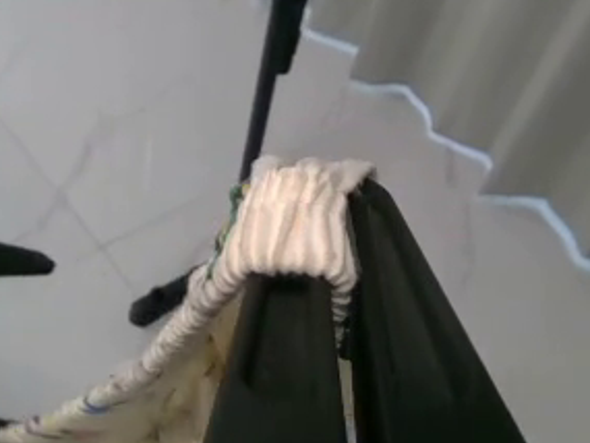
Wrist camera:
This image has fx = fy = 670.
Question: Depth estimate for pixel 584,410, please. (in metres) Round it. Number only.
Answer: 1.2

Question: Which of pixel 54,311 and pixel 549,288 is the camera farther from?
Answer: pixel 549,288

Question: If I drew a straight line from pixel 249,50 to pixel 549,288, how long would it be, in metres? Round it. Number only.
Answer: 0.9

